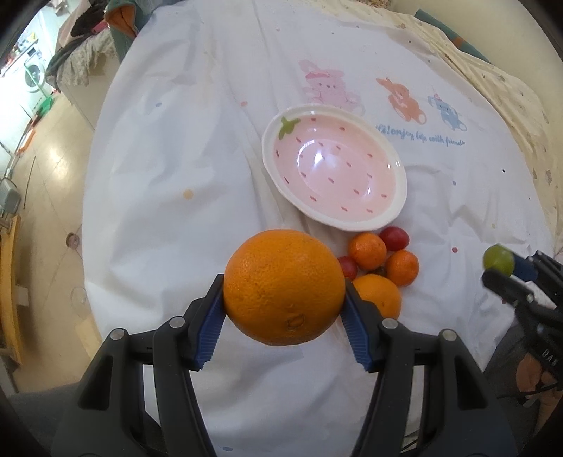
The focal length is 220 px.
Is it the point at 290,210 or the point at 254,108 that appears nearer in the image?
the point at 290,210

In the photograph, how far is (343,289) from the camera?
0.097m

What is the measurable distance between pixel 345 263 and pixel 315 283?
0.444ft

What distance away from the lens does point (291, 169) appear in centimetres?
25.8

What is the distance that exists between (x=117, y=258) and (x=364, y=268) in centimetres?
25.9

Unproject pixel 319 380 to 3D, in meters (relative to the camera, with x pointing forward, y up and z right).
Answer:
(0.164, -0.146, 0.034)

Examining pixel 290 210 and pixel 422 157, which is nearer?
pixel 290 210

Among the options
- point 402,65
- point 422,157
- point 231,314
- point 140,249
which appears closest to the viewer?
point 231,314

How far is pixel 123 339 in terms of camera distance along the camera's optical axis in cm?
5.8

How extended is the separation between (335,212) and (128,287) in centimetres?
23.9

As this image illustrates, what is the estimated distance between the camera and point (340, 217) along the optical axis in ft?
0.785

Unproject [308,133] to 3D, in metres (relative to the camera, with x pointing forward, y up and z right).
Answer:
(0.285, 0.130, 0.036)

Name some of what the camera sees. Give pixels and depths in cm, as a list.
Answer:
- large orange [284, 287]: 8.4 cm
- printed white cloth [169, 175]: 20.7 cm
- strawberry-patterned bowl [393, 214]: 23.4 cm

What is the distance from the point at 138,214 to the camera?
0.617ft

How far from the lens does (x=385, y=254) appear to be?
8.41 inches

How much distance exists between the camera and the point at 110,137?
0.699 ft

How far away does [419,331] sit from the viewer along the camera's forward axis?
7.78 inches

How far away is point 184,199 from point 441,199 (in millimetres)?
362
